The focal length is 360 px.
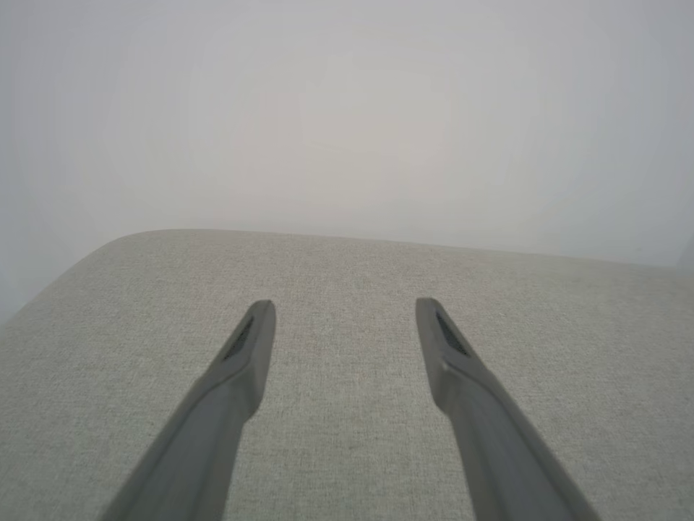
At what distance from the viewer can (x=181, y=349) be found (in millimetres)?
270

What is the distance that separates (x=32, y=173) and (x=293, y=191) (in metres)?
0.43

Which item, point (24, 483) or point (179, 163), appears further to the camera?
point (179, 163)

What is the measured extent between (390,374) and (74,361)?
0.23 metres

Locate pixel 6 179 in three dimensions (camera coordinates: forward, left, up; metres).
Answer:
(0.582, 0.575, 0.136)

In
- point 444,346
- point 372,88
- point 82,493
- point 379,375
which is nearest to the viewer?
point 444,346

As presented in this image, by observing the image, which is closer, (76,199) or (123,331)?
(123,331)

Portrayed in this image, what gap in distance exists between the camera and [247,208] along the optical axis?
61.5cm

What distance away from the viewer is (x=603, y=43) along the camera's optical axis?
1.614ft

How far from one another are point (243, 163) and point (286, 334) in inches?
14.95

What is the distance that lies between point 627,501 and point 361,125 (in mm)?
516

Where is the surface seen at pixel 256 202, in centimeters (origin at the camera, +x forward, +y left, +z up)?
(61.0, 15.3, 9.9)

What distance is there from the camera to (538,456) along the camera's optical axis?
2.30 inches

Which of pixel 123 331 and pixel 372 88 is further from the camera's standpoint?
pixel 372 88

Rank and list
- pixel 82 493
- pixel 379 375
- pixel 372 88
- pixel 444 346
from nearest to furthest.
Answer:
1. pixel 444 346
2. pixel 82 493
3. pixel 379 375
4. pixel 372 88

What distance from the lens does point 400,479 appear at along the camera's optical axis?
200 millimetres

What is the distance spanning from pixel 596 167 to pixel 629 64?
0.16m

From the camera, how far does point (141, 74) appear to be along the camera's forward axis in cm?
50.1

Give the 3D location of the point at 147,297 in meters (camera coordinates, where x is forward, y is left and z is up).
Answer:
(0.325, 0.182, -0.034)

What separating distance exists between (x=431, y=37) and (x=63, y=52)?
1.708 ft

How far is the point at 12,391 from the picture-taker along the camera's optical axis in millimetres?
234

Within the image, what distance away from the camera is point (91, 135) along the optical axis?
21.51 inches

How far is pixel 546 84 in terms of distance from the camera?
1.721 ft
